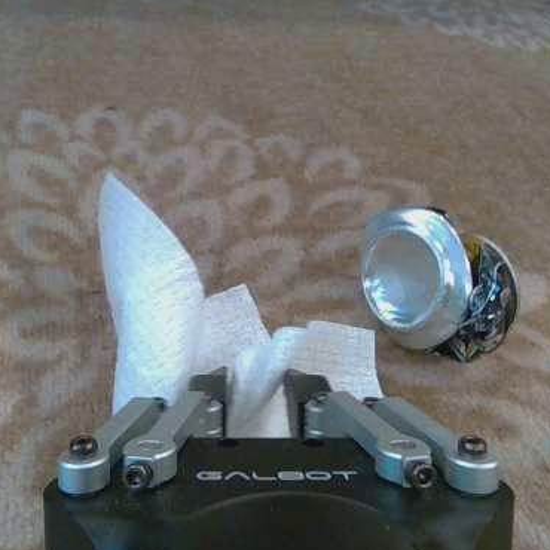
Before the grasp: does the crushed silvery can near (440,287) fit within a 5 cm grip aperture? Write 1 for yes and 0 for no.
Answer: 0
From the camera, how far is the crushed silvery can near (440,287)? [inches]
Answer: 9.9
